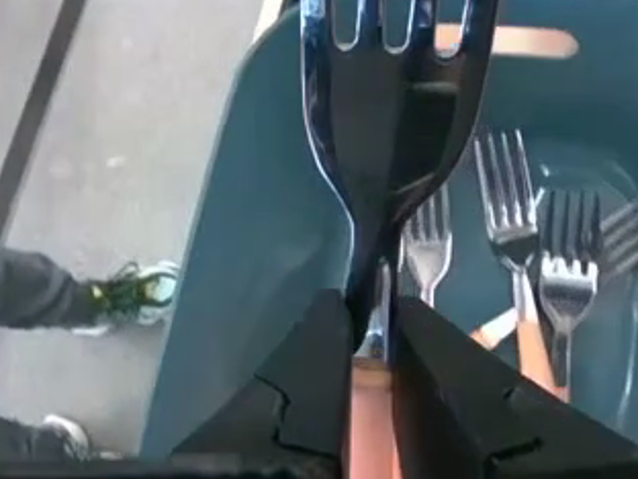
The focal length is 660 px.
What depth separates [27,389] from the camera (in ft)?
4.690

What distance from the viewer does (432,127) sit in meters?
0.096

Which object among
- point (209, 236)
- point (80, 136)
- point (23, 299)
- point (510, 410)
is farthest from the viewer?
point (80, 136)

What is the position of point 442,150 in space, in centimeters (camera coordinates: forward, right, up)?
(9.6, 1.8, 1.3)

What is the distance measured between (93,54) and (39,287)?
2.307 feet

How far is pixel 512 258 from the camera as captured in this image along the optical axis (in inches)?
12.56

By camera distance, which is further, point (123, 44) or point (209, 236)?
point (123, 44)

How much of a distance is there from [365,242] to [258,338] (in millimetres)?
210

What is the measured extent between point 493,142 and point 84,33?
1.487m

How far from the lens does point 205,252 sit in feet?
0.842

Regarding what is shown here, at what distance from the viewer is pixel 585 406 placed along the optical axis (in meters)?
0.298

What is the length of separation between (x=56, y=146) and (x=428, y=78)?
5.202 ft

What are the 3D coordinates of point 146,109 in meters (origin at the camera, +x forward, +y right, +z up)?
(1.460, -0.387, 0.291)

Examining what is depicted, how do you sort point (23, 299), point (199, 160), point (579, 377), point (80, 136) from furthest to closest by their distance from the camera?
1. point (80, 136)
2. point (199, 160)
3. point (23, 299)
4. point (579, 377)

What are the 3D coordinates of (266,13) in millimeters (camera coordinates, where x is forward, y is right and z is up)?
(391, -32, 136)

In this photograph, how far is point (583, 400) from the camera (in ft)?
0.979

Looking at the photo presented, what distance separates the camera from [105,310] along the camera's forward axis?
1298 millimetres

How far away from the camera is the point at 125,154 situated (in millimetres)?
1454

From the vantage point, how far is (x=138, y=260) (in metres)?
1.385

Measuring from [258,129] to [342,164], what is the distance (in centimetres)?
18.3

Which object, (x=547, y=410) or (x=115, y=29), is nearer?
(x=547, y=410)

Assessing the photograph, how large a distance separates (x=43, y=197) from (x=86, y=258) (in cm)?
20.8

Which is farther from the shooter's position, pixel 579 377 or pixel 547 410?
pixel 579 377
